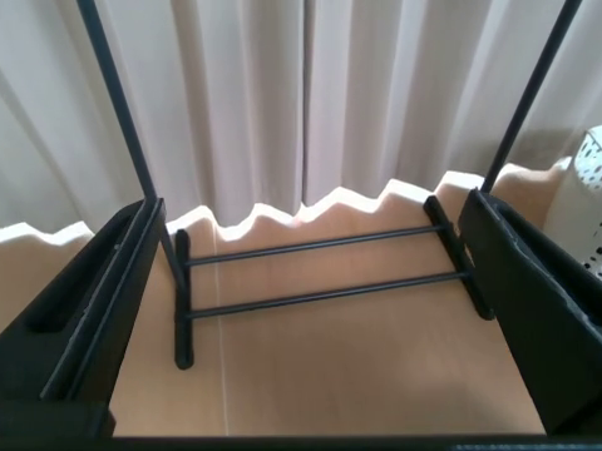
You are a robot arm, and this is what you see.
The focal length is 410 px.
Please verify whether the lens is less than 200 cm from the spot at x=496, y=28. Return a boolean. true
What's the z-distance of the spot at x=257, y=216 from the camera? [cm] around 126.3 cm
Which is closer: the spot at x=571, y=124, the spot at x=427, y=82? the spot at x=427, y=82
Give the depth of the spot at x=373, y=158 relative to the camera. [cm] around 116.4 cm
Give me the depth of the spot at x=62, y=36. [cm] around 78.4 cm
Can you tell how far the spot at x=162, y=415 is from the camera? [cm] around 87.3 cm
